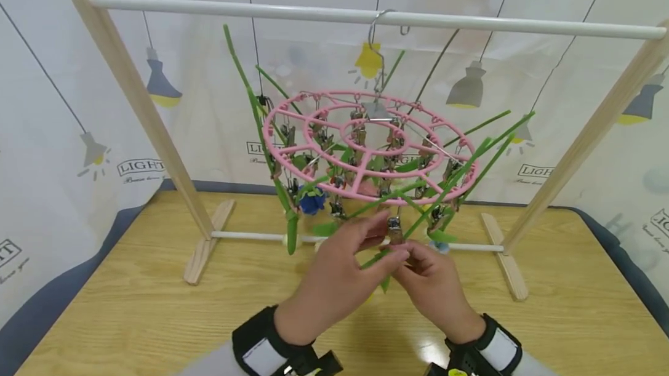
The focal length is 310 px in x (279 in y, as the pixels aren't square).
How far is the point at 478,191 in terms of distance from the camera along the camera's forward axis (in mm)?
693

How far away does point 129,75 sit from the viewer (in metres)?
0.38

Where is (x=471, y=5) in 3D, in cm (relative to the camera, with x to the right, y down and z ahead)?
(21.0, -30.9, 46.0)

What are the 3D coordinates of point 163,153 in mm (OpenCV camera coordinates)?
(-246, -56, 469)

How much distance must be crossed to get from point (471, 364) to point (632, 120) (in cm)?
61.1

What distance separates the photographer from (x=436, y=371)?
1.158ft

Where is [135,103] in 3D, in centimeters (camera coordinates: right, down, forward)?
(-24.5, -11.6, 40.3)

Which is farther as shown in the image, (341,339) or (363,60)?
(363,60)

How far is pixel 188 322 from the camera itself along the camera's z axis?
50.5cm

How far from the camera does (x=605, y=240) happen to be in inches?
24.40

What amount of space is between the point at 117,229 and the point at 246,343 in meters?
0.48

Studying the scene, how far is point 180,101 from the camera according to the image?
56.2 cm

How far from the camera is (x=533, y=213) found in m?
0.50

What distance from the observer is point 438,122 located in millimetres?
489

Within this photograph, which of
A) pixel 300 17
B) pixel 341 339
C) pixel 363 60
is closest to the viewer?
pixel 300 17

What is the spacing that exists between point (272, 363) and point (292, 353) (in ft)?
0.07

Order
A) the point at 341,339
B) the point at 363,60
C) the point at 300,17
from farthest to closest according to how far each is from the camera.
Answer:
1. the point at 363,60
2. the point at 341,339
3. the point at 300,17

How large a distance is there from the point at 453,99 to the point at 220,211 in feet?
1.77

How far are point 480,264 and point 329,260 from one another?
41.3cm

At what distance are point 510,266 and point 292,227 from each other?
42.5 cm

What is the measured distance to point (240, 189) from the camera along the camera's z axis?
0.71 meters

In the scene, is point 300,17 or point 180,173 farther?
point 180,173
